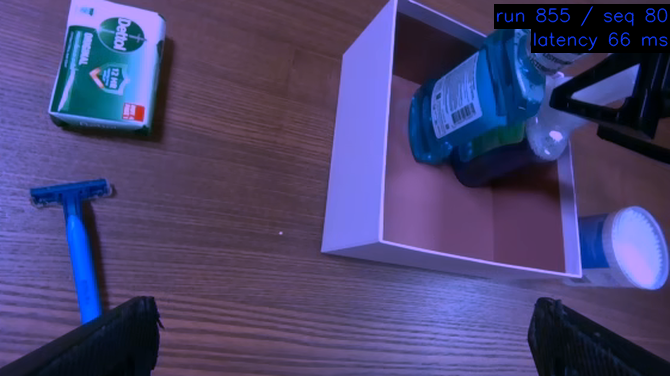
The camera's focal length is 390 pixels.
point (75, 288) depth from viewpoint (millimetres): 242
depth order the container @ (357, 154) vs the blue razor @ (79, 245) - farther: container
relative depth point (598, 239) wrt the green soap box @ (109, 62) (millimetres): 115
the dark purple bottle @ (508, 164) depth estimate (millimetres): 336
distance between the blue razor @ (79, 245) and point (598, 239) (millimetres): 431
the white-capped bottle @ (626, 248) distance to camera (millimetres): 358
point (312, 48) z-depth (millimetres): 355
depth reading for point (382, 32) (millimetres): 287
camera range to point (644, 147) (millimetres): 276
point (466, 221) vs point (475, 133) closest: point (475, 133)
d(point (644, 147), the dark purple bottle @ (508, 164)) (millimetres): 97
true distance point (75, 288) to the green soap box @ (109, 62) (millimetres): 144
